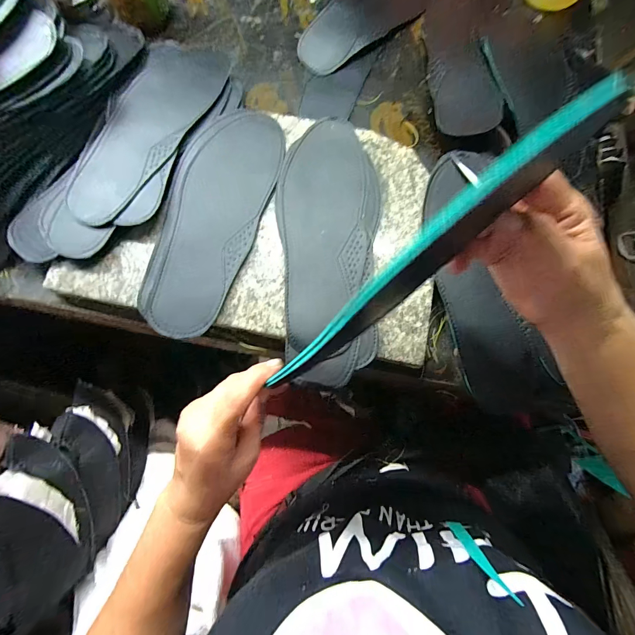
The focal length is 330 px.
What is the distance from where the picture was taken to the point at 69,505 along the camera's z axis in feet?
1.436

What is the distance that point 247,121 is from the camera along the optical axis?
0.398 metres

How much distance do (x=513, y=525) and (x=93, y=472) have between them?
536 millimetres

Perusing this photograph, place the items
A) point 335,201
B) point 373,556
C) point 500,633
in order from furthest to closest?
point 335,201 > point 373,556 > point 500,633

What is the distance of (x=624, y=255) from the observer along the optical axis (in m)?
0.932

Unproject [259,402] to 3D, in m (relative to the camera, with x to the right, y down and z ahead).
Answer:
(-0.046, 0.068, 0.268)

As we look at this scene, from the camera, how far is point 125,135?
1.245ft

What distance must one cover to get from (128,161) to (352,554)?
443 millimetres

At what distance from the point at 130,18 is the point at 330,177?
0.364 metres

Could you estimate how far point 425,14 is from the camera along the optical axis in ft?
1.518

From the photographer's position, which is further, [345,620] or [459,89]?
[459,89]

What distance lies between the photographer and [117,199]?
14.08 inches

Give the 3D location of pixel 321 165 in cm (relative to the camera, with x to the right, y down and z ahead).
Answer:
(0.4, -17.2, 37.8)

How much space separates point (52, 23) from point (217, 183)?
225mm

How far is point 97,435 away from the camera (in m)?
0.468

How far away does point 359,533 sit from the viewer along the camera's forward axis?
0.288 m

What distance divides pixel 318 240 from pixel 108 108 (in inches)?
11.69

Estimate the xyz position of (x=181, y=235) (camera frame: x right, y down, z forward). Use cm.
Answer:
(-14.6, -8.8, 36.0)

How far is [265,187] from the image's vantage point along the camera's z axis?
377 mm

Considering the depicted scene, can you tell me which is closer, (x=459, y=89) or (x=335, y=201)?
(x=335, y=201)

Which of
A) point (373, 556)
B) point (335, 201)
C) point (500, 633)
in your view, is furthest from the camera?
point (335, 201)

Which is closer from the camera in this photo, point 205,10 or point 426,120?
point 426,120

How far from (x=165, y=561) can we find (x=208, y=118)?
44.9 centimetres
